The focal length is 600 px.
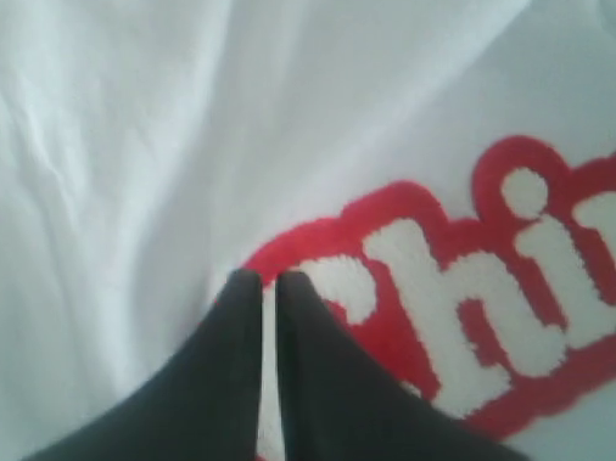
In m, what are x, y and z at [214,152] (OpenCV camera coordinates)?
(-0.033, -0.028, 0.211)

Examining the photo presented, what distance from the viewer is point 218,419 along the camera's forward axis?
0.068m

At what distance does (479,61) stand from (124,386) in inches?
6.99

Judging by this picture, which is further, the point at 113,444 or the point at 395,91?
the point at 395,91

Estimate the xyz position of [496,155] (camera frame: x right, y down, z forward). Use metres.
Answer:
(0.071, -0.029, 0.231)

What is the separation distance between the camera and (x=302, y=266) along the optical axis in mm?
210

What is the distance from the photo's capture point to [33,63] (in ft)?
0.665

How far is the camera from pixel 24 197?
0.196 m

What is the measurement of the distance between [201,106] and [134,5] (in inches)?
1.78

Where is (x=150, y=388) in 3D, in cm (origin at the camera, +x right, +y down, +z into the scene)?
(-2.0, 2.0, 7.6)

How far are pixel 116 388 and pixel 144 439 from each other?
5.53 inches

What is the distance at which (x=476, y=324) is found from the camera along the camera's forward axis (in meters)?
0.220

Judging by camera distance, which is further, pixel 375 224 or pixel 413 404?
pixel 375 224

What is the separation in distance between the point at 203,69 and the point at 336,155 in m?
0.058

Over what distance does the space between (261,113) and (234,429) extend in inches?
6.41

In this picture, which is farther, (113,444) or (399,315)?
(399,315)

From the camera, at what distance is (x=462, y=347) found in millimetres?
217

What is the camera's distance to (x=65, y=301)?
0.193 meters

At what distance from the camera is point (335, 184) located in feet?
0.715

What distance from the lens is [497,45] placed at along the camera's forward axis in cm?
24.1

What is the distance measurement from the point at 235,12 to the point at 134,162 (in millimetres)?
69
